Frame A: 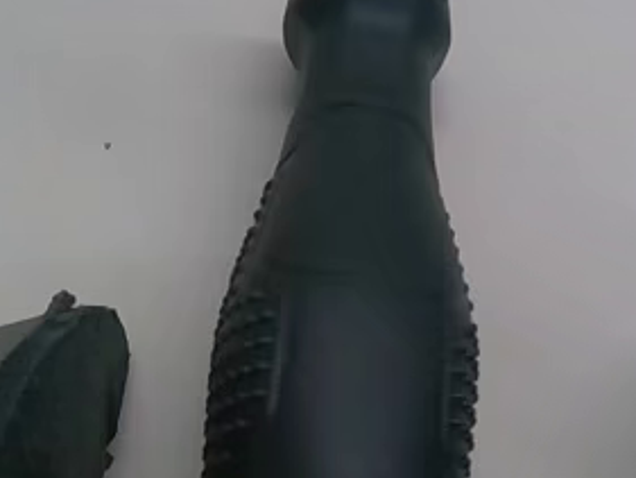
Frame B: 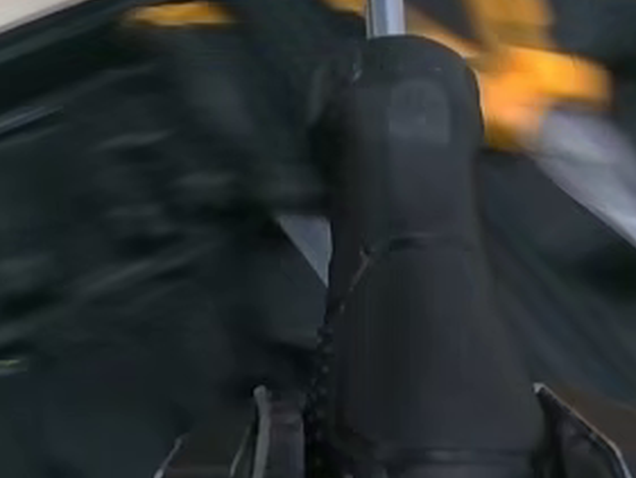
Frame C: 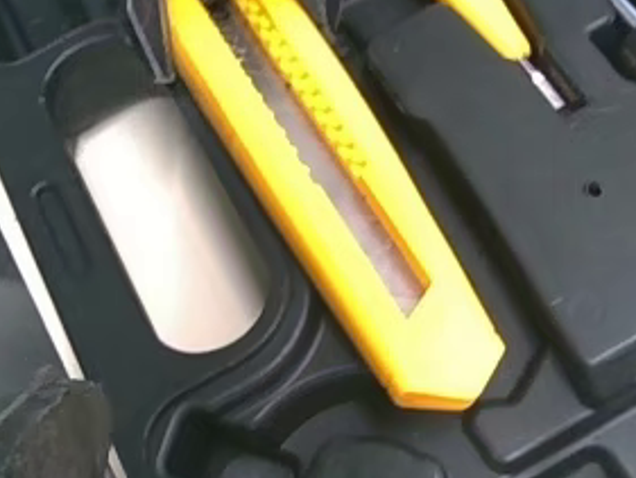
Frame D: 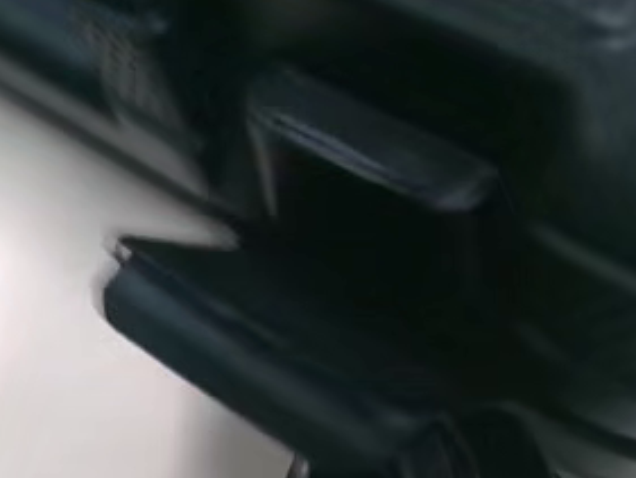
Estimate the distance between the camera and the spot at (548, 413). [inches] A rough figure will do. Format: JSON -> {"answer_in": 3}
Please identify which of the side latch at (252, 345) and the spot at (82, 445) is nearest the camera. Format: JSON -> {"answer": "side latch at (252, 345)"}
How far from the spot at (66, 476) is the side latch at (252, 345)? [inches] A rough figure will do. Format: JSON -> {"answer_in": 2}
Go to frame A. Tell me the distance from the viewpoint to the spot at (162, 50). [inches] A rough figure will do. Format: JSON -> {"answer_in": 5}
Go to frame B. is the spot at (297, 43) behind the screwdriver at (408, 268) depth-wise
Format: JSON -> {"answer": true}
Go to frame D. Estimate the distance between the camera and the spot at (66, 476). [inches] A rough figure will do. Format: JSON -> {"answer_in": 4}
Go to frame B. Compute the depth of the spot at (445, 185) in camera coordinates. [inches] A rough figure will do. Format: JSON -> {"answer_in": 4}
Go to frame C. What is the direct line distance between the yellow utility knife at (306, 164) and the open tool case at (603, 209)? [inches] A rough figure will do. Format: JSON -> {"answer_in": 2}
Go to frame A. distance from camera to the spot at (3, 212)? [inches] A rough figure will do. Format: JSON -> {"answer_in": 4}
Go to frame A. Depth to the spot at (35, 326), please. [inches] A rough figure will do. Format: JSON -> {"answer_in": 3}
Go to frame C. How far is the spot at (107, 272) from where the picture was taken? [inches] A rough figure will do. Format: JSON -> {"answer_in": 7}
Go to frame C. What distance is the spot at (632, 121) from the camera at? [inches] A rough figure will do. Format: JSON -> {"answer_in": 7}
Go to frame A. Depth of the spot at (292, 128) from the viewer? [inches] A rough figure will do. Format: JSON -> {"answer_in": 4}
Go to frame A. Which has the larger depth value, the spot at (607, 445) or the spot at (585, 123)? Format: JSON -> {"answer": "spot at (585, 123)"}
